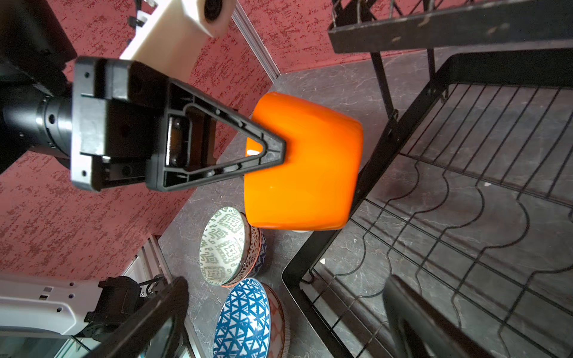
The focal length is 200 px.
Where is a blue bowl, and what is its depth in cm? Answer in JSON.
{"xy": [243, 323], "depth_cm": 30.2}
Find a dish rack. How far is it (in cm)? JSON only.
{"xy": [486, 179], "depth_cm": 23.9}
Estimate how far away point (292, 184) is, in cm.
13.7
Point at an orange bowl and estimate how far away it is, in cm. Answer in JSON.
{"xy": [299, 194], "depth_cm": 13.9}
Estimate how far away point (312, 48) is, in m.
0.65
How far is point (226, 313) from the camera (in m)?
0.30
